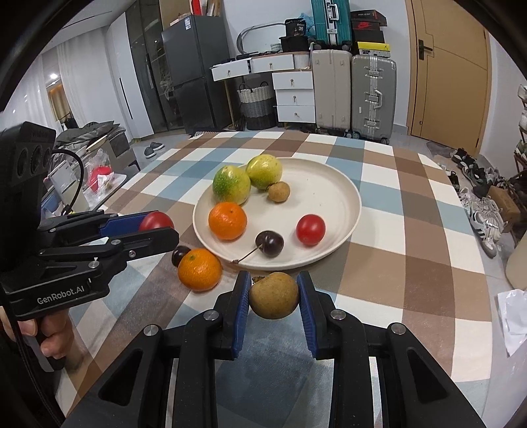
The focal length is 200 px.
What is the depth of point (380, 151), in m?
0.354
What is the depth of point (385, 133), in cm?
126.4
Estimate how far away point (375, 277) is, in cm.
17.1
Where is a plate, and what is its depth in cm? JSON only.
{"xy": [343, 184], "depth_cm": 24.8}
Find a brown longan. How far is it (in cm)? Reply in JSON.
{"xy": [274, 300], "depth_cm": 10.1}
